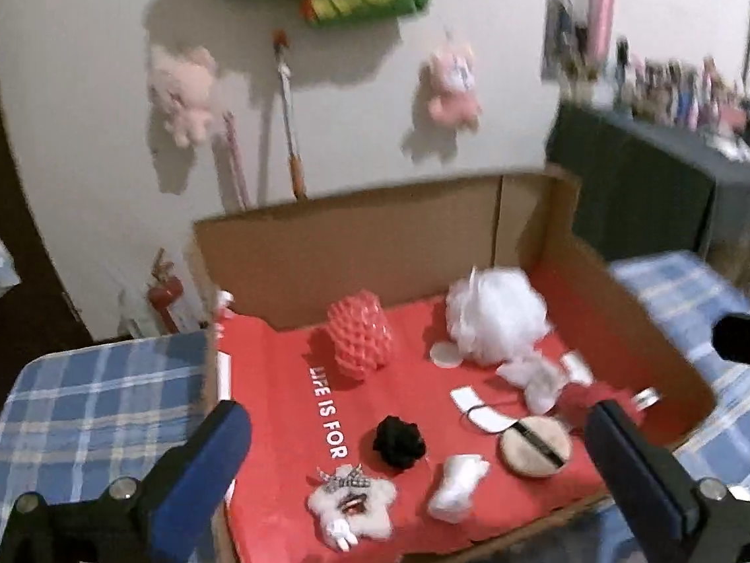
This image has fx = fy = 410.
Query: Once the photo is flipped left to right, which side of the frame holds the round beige powder puff, left or right?
Result: Left.
Query: Tapping the round beige powder puff on its left edge sends it which way, toward the centre or away from the centre of the image?
Result: Away from the centre.
Query: If you rotated this photo by 180 degrees, would the round beige powder puff be the higher of the two, compared with the red bumpy sponge?
Result: Yes.
Query: Once the picture is rotated 180 degrees, which would have the larger top-origin y pixel value, the black pom-pom or the red bumpy sponge?
Result: The red bumpy sponge.
